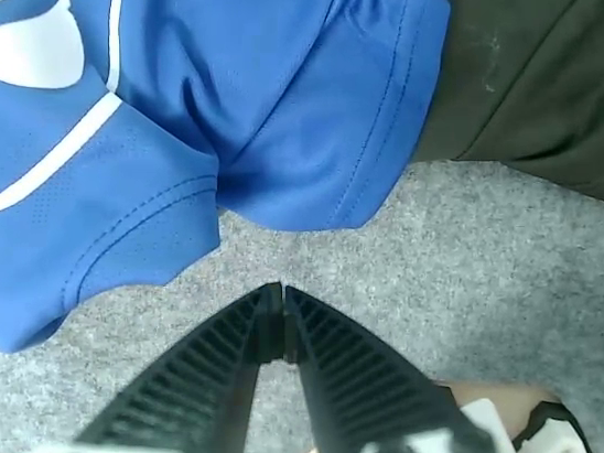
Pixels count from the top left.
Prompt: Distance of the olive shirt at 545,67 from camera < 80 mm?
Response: No

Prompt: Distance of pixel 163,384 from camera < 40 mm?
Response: No

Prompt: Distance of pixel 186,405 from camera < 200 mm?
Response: Yes

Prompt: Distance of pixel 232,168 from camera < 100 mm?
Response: No

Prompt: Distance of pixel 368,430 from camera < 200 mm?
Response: Yes

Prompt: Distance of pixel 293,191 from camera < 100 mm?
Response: No

